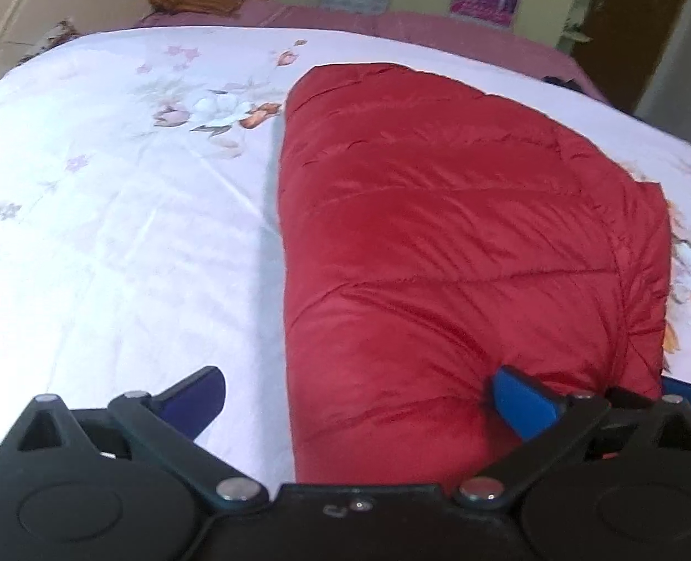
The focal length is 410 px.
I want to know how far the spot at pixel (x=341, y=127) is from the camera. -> 20.8 cm.
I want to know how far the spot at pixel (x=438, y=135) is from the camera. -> 19.7 cm.
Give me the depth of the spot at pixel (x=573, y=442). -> 7.2 cm.
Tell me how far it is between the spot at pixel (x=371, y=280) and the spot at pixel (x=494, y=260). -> 4.6 cm.
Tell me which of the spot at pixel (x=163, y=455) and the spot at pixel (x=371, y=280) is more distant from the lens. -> The spot at pixel (x=371, y=280).
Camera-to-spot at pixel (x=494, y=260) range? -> 14.6 cm.
